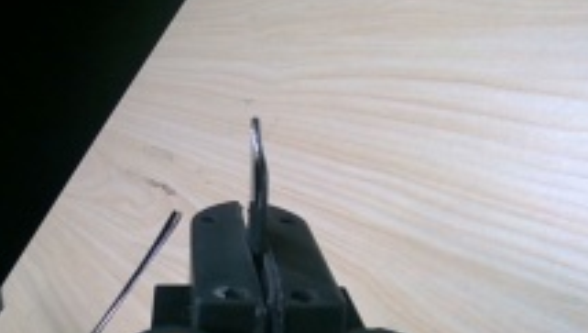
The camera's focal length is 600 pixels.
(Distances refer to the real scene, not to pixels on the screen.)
Q: Calculate the distance from the spot at [471, 160] to the spot at [366, 26]. Answer in a sentence.
A: It's about 14 cm.
Q: How far is the spot at [394, 1] from where the picture was taken? Tell me briefly.
A: 37 cm.
Q: Could you work out the distance between the spot at [207, 257] and the spot at [424, 271]? Answer in a sentence.
A: I'd say 18 cm.
Q: Can you tell how far the spot at [471, 160] is from the camera? Answer in a sentence.
A: I'd estimate 27 cm.
Q: the depth at the spot at [424, 271]? Answer in a sentence.
A: I'd say 25 cm.
Q: distance camera the spot at [366, 26]
Tell me briefly.
A: Roughly 38 cm.
Q: Along the viewing direction, how far away is the spot at [160, 257]? Answer in a sentence.
A: The depth is 39 cm.
